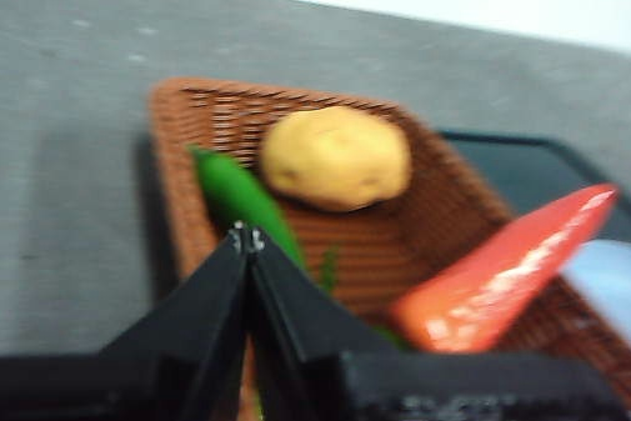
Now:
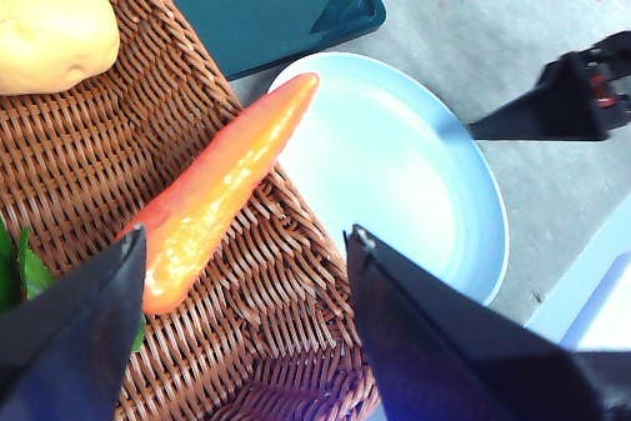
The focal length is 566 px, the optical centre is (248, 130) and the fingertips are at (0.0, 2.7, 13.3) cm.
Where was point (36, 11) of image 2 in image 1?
[349, 130]
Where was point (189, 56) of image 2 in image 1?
[467, 189]
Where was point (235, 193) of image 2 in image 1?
[530, 271]
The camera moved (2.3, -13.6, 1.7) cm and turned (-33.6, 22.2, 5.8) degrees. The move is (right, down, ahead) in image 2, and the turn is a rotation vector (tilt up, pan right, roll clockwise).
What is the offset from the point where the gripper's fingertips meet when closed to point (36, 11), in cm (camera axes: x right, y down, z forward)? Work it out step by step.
Same point in image 1: (349, 130)
Lens distortion: small
With the camera's turn undone = (349, 130) rotated by (33.6, -22.2, -5.8) degrees = (97, -253)
Shift in y = -253 − 11 = -264 px
Pixels from centre = -253 − 130 = -383 px
Depth = (focal length × move down − pixels from centre × move ahead) ÷ shift = (566 × (-13.6) − (-383) × 1.7) ÷ (-264) = (-7697.6 − (-651.1)) ÷ (-264) = -7046.5 ÷ (-264) = 26.7 cm
Right of the camera = (x − centre x) × depth ÷ focal length = (36 − 248) × 26.7 ÷ 566 = -10.0 cm
Down from the camera = (y − centre y) × depth ÷ focal length = (11 − 130) × 26.7 ÷ 566 = -5.6 cm
Offset = (right, down, depth) − fingertips = (-10.0, -5.6, 26.7) − (0.0, 2.7, 13.3) = (-10.0, -8.3, 13.4) cm
Would closing now pinch that exact spot? no
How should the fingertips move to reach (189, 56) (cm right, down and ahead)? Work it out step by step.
Same point in image 1: (467, 189)
Lens distortion: small
With the camera's turn undone = (467, 189) rotated by (33.6, -22.2, -5.8) degrees = (231, -175)
Shift in y = -175 − 56 = -231 px
Pixels from centre = -175 − 130 = -305 px
Depth = (focal length × move down − pixels from centre × move ahead) ÷ shift = (566 × (-13.6) − (-305) × 1.7) ÷ (-231) = (-7697.6 − (-518.5)) ÷ (-231) = -7179.1 ÷ (-231) = 31.1 cm
Right of the camera = (x − centre x) × depth ÷ focal length = (189 − 248) × 31.1 ÷ 566 = -3.2 cm
Down from the camera = (y − centre y) × depth ÷ focal length = (56 − 130) × 31.1 ÷ 566 = -4.1 cm
Offset = (right, down, depth) − fingertips = (-3.2, -4.1, 31.1) − (0.0, 2.7, 13.3) = (-3.2, -6.8, 17.8) cm
Would closing now pinch that exact spot? no
